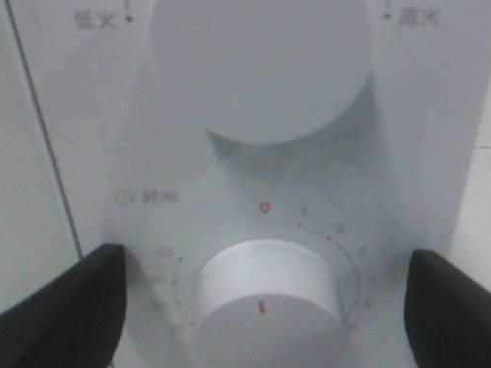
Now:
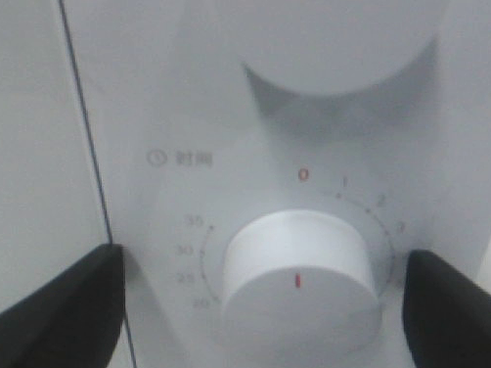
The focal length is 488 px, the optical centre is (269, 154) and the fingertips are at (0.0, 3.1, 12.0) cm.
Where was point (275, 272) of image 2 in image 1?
[240, 300]
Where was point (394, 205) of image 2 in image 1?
[353, 231]
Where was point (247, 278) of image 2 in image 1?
[215, 307]
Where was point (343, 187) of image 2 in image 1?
[303, 217]
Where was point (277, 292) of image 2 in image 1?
[243, 318]
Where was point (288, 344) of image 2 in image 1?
[259, 366]
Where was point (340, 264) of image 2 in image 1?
[303, 291]
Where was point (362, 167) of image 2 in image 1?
[319, 199]
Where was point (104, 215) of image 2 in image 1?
[77, 249]
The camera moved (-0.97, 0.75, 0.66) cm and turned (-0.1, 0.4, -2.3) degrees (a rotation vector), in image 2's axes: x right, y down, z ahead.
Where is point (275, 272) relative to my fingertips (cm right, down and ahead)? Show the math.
Match in image 1: (240, 300)
Lens distortion: small
Corrected for the turn = (240, 300) rotated by (0.1, -0.4, 2.3) degrees = (231, 298)
Disparity in x = 231 - 275 = -44 px
Pixels from centre = 231 - 269 = -38 px
Depth = (focal length * move right - pixels from centre * move ahead) / disparity = (488 * (-0.97) - (-38) * 0.66) / (-44) = (-473.36 - (-25.08)) / (-44) = -448.28 / (-44) = 10.2 cm
Right of the camera = (x - centre x) * depth / focal length = (275 - 269) * 10.2 / 488 = 0.1 cm
Down from the camera = (y - centre y) * depth / focal length = (272 - 154) * 10.2 / 488 = 2.5 cm
Offset = (right, down, depth) - fingertips = (0.1, 2.5, 10.2) - (0.0, 3.1, 12.0) = (0.1, -0.6, -1.8) cm
Between the fingers? maybe
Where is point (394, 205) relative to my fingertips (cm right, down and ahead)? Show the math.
Match in image 1: (353, 231)
Lens distortion: small
Corrected for the turn = (353, 231) rotated by (0.1, -0.4, 2.3) degrees = (346, 233)
Disparity in x = 346 - 394 = -48 px
Pixels from centre = 346 - 269 = 77 px
Depth = (focal length * move right - pixels from centre * move ahead) / disparity = (488 * (-0.97) - 77 * 0.66) / (-48) = (-473.36 - 50.82) / (-48) = -524.18 / (-48) = 10.9 cm
Right of the camera = (x - centre x) * depth / focal length = (394 - 269) * 10.9 / 488 = 2.8 cm
Down from the camera = (y - centre y) * depth / focal length = (205 - 154) * 10.9 / 488 = 1.1 cm
Offset = (right, down, depth) - fingertips = (2.8, 1.1, 10.9) - (0.0, 3.1, 12.0) = (2.8, -2.0, -1.1) cm
Between the fingers? no
